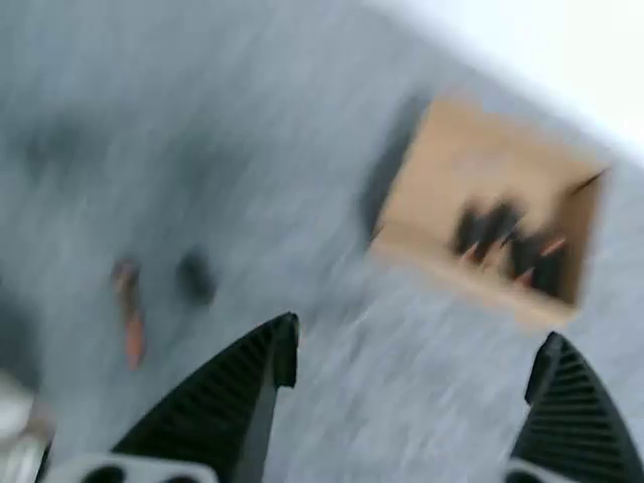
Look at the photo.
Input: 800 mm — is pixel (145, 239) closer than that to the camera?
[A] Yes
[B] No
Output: A
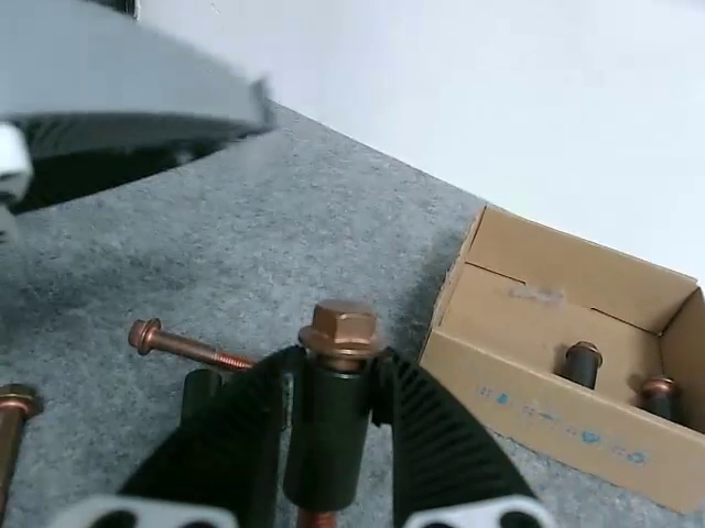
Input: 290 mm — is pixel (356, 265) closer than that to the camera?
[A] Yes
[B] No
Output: B
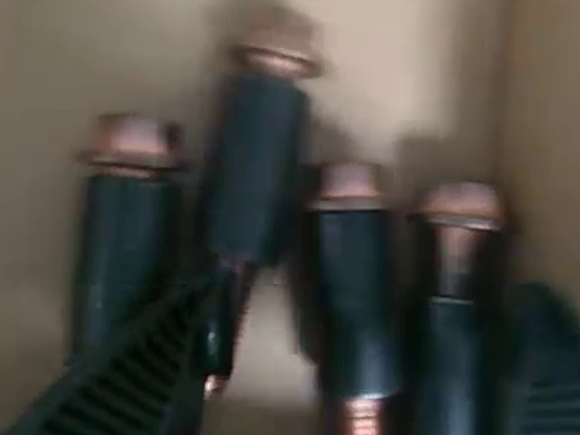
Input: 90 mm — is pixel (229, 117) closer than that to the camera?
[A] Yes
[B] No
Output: B
